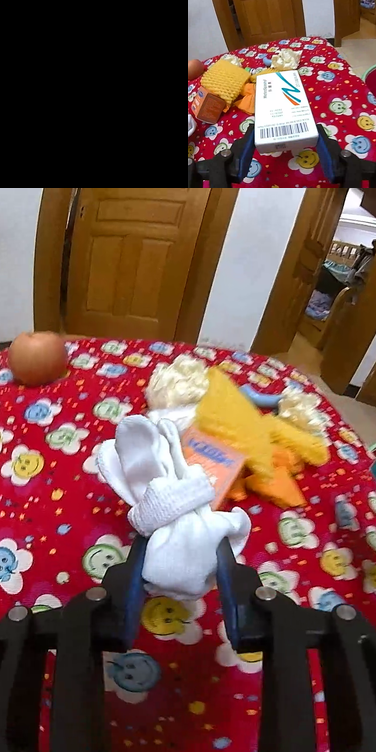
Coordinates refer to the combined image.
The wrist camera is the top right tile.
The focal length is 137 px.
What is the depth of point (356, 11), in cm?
173.0
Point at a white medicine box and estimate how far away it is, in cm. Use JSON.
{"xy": [283, 107], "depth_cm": 11.7}
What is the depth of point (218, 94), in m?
0.21
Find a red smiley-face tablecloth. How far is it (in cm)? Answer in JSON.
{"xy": [340, 116], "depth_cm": 19.3}
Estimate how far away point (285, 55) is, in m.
0.28
